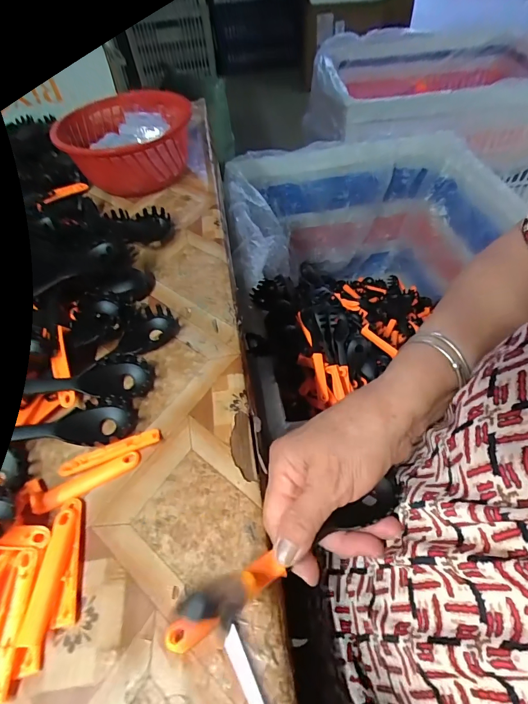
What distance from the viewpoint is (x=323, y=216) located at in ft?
3.845

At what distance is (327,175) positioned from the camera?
3.638 ft

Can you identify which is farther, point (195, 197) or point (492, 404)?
point (195, 197)

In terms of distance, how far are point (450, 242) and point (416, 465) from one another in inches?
38.97

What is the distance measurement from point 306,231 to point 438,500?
3.607 ft

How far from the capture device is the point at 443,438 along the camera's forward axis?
0.224 m

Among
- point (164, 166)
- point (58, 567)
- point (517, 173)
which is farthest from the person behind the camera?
point (517, 173)

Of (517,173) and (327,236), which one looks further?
(517,173)

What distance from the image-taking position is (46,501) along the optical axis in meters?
0.271

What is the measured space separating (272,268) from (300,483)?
0.730 metres

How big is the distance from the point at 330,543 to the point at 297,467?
5.7 cm

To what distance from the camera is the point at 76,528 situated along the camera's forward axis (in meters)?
0.257

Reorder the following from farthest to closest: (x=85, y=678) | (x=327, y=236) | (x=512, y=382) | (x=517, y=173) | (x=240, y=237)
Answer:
(x=517, y=173) > (x=327, y=236) > (x=240, y=237) > (x=85, y=678) > (x=512, y=382)

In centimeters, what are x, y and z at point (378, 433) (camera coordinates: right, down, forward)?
(7.0, 4.9, 23.0)

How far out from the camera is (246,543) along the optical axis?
247 mm

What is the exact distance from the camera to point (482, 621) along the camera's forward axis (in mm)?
171

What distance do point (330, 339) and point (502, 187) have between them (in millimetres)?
638

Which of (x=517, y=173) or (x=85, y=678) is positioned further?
(x=517, y=173)

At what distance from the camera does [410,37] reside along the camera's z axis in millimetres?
2055

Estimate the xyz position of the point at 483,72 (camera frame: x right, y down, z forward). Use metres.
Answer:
(1.112, -1.420, 1.912)

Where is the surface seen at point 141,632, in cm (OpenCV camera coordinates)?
(-7.2, 16.6, 22.3)

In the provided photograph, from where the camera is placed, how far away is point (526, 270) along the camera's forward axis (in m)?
0.284

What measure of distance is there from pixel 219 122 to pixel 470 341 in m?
1.088
